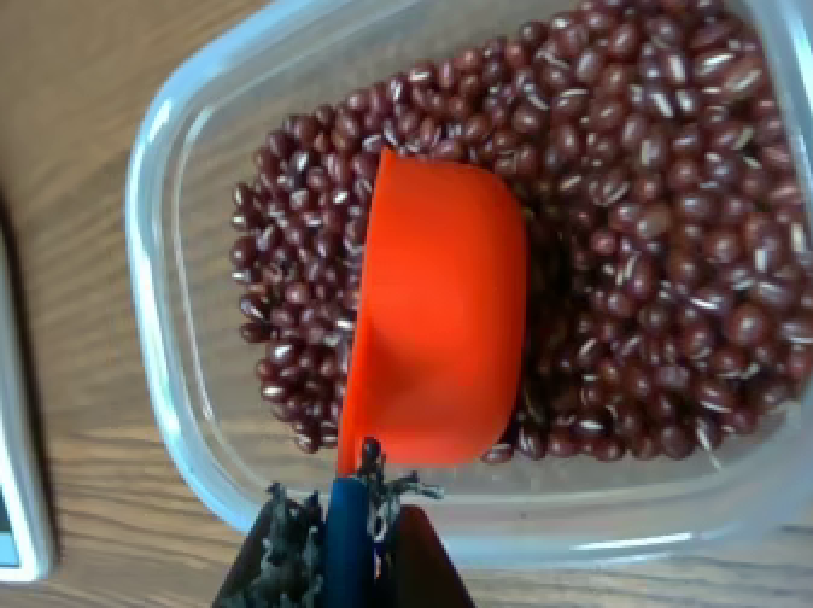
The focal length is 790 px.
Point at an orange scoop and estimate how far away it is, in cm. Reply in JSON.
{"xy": [442, 281], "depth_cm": 13.6}
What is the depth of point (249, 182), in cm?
21.3
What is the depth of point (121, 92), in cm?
32.0
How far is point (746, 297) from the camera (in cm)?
13.5
